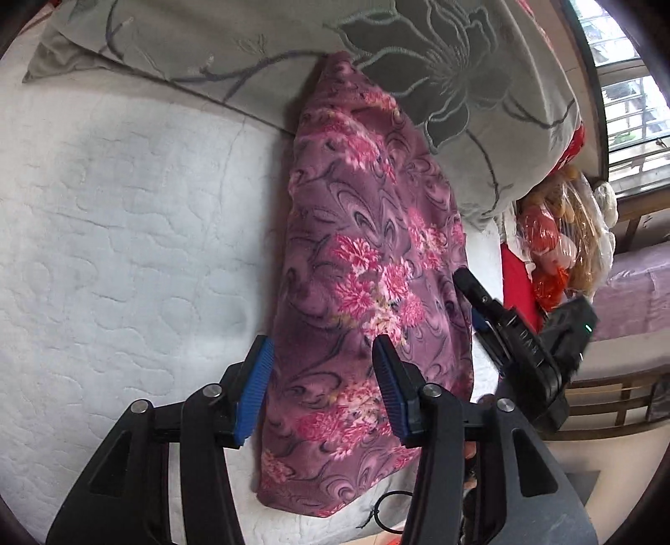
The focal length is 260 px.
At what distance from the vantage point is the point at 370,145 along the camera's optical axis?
0.523 feet

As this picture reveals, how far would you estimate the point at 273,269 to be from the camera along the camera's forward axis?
0.15m

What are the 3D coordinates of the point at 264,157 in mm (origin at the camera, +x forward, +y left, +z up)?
(163, 41, 81)

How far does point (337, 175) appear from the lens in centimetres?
14.3

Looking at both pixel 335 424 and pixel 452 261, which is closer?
pixel 335 424

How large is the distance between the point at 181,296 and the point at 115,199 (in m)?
0.07

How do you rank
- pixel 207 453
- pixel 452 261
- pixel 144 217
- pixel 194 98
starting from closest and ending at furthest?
pixel 207 453 → pixel 144 217 → pixel 194 98 → pixel 452 261

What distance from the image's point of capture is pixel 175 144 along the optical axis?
0.404ft

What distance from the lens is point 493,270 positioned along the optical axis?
1.379 feet

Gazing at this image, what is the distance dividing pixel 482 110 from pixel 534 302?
0.82 meters

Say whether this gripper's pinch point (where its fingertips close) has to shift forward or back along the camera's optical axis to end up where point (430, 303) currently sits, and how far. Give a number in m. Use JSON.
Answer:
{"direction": "forward", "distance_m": 0.051}

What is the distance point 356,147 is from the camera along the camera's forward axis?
0.493ft

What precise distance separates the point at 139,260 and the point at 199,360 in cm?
6.0

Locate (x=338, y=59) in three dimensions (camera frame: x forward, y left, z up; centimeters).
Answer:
(14.1, -1.0, 15.8)

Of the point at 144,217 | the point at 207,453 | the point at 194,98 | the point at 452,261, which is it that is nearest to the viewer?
the point at 207,453

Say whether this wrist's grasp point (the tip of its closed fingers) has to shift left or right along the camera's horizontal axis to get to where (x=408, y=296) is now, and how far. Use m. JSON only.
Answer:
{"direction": "right", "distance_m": 0.055}

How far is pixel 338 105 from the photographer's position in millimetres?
149

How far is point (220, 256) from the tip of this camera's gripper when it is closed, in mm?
72

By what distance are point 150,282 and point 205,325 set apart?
0.04 metres

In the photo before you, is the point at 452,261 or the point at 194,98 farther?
the point at 452,261

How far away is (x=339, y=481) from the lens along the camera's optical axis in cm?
11.4

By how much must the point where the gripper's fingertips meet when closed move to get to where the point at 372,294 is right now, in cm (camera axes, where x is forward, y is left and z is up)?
(0.7, -2.6, 2.5)

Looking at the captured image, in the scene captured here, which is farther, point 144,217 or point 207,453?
point 144,217

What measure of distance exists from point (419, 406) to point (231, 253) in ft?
0.39

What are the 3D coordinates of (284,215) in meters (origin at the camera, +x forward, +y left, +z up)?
(0.163, 0.025, 0.038)

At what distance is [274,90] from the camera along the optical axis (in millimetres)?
153
